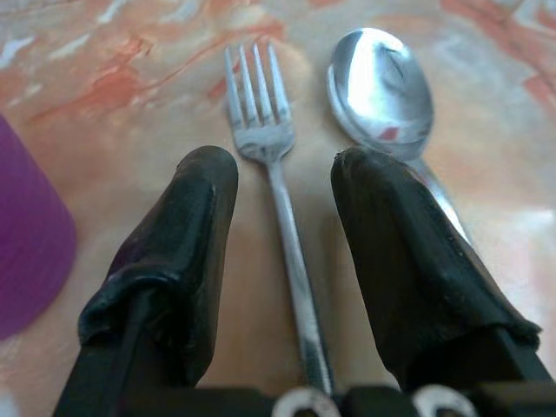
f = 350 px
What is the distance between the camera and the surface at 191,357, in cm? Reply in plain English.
I'd estimate 6.4 cm.

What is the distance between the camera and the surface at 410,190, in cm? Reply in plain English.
I'd estimate 7.1 cm.

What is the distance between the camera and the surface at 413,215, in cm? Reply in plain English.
I'd estimate 6.3 cm.

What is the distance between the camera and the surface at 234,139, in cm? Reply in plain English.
I'd estimate 13.1 cm.

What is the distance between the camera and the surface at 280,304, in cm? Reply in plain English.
I'd estimate 9.4 cm.

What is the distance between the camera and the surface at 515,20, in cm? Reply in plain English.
I'd estimate 16.6 cm.

